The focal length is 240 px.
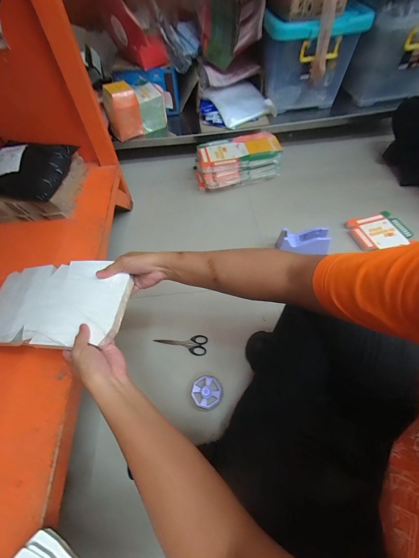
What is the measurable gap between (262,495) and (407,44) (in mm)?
1784

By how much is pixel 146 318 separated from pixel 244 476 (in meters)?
0.46

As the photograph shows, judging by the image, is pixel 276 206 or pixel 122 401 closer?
pixel 122 401

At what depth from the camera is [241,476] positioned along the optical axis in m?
0.47

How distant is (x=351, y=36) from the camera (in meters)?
1.16

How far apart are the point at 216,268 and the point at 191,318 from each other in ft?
1.11

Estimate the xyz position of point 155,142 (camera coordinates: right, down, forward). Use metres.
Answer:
(-0.241, -0.600, 1.099)

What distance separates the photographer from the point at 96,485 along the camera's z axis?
19.21 inches

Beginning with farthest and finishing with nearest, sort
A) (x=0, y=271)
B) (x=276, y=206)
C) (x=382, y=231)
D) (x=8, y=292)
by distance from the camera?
(x=276, y=206) → (x=382, y=231) → (x=0, y=271) → (x=8, y=292)

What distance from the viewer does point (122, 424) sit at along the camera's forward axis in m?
0.30

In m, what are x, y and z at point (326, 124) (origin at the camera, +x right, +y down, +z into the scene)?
(0.536, -0.707, 1.174)

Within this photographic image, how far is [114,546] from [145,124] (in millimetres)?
1393

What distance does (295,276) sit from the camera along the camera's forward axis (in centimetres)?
37.9

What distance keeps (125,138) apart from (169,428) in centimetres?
115.0

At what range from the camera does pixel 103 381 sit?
0.33 metres

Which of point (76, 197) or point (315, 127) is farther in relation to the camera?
point (315, 127)

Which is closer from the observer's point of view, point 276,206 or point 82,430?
point 82,430

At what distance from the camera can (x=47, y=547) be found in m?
0.28

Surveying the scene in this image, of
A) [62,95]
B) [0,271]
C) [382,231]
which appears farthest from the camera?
[382,231]

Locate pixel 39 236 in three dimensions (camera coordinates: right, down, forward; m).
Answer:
(-0.476, -0.117, 0.669)

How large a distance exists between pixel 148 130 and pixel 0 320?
100.4cm

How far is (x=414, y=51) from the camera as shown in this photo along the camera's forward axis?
1.19 m

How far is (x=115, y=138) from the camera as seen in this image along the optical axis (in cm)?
106.0
